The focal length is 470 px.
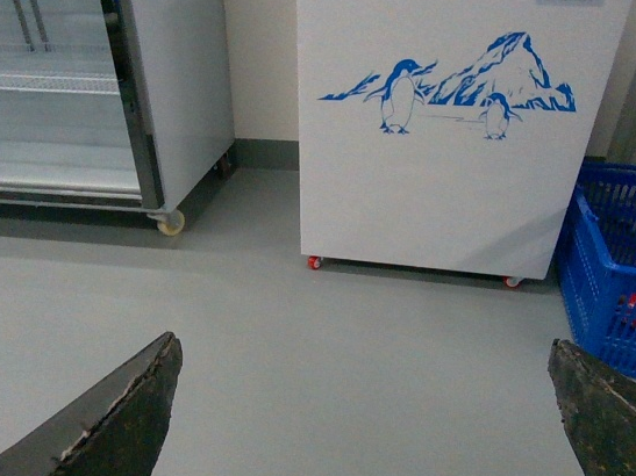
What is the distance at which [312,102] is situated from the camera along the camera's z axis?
81.7 cm

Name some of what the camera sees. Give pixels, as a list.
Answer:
- fridge (452,179)

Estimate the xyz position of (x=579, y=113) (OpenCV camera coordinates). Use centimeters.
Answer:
(42.0, -20.0, 74.3)

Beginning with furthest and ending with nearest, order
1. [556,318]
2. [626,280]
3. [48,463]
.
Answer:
[556,318] > [626,280] > [48,463]

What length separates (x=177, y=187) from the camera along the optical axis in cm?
103.0

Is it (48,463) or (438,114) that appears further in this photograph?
(438,114)

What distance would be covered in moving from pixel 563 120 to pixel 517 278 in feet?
1.036

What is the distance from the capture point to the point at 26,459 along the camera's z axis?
0.207 ft

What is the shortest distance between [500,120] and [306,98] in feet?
1.080

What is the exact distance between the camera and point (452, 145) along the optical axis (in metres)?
0.807

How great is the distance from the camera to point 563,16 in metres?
0.685

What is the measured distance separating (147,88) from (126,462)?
90.0 cm

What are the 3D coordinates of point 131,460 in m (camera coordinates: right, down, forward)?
(-0.032, 0.039, 0.079)

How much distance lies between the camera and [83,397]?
0.076 m

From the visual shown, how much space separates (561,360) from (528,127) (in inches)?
30.10

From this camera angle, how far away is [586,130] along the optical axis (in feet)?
2.468

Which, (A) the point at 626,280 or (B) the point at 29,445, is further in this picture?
(A) the point at 626,280

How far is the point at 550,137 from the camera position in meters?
0.769
